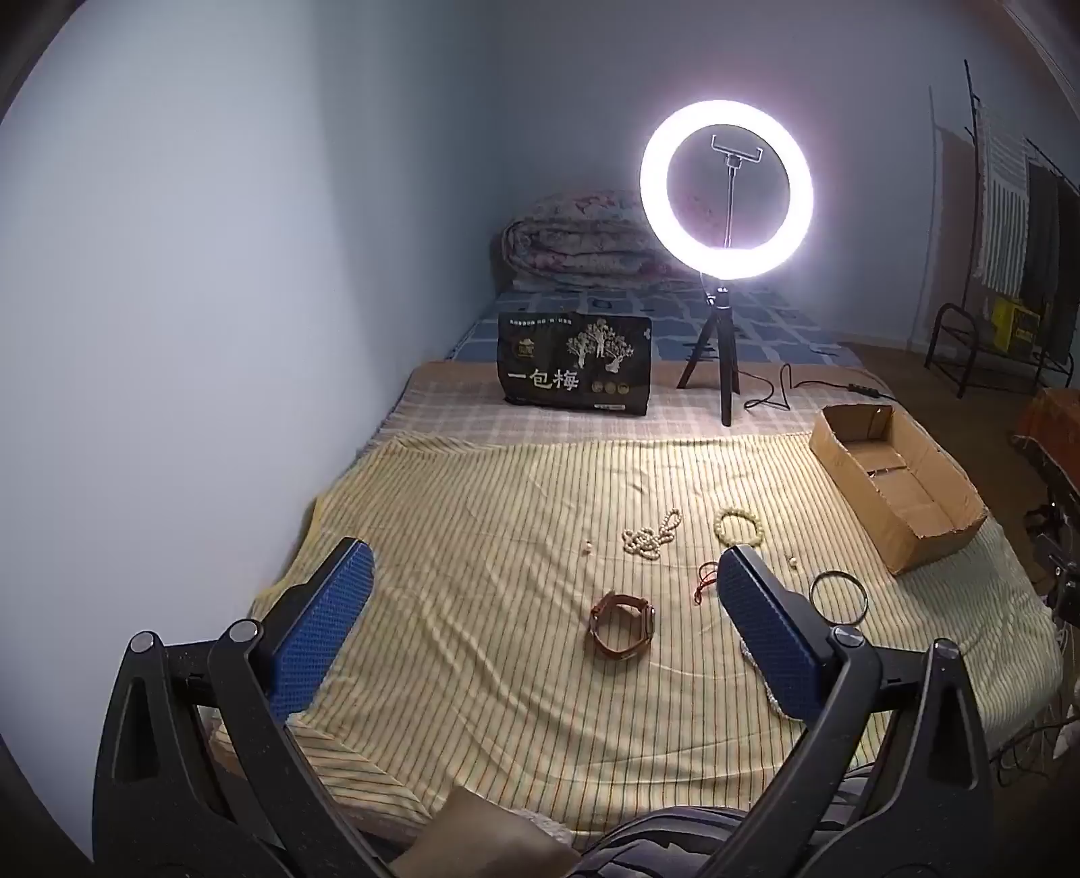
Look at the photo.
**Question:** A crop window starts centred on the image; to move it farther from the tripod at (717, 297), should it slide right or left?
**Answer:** left

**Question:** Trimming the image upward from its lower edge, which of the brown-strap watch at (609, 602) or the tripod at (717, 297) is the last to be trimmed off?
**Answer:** the tripod

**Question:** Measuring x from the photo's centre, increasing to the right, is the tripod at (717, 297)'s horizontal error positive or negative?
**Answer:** positive

